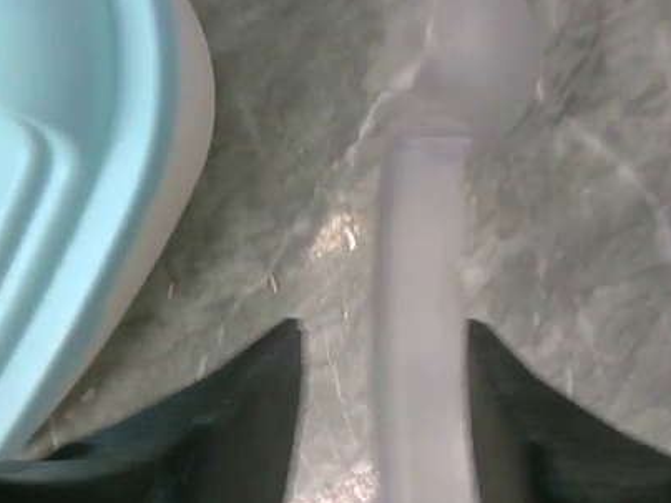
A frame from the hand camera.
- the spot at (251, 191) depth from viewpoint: 27.3 centimetres.
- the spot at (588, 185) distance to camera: 23.1 centimetres.
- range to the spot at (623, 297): 23.1 centimetres.
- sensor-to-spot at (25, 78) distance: 16.6 centimetres.
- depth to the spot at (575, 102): 23.0 centimetres.
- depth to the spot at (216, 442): 8.7 centimetres.
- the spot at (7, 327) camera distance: 19.2 centimetres.
